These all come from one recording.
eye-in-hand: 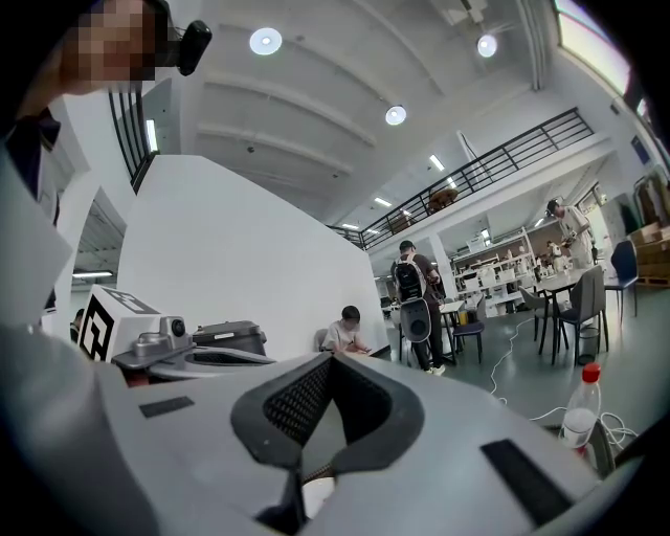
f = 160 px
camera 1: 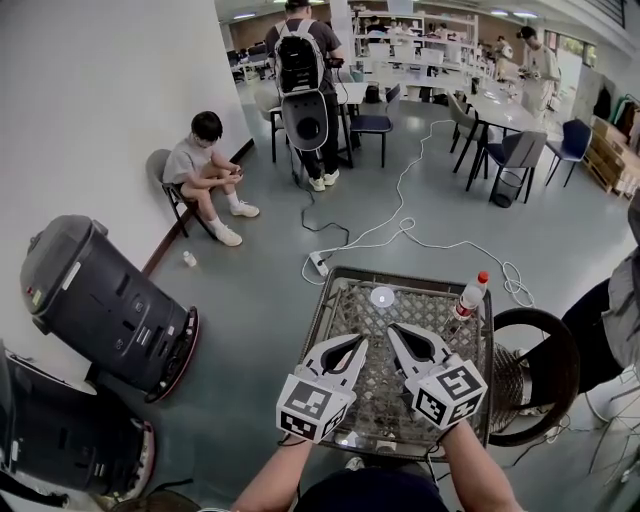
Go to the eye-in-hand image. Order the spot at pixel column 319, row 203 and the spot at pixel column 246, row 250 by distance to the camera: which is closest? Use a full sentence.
The spot at pixel column 246, row 250 is the nearer one.

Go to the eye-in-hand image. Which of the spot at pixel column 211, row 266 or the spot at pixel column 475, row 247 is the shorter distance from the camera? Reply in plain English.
The spot at pixel column 211, row 266, by the look of it.

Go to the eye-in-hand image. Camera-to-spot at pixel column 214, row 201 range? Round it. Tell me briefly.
5 ft or so.

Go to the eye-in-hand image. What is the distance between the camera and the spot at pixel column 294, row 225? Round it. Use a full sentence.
The camera is 7 ft from the spot at pixel column 294, row 225.

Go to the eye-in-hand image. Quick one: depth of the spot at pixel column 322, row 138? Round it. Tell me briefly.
13 ft from the camera.

